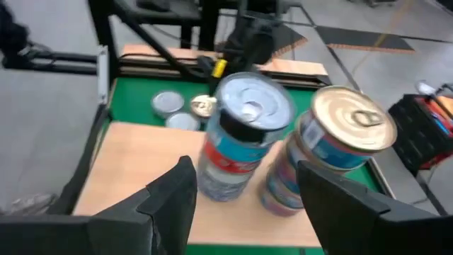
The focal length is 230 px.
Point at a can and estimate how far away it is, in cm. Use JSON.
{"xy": [347, 128], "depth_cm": 22.5}
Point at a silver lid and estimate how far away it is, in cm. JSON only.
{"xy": [253, 98], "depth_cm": 24.8}
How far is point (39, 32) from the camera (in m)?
2.056
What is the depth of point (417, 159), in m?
1.862
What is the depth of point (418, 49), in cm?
359.5
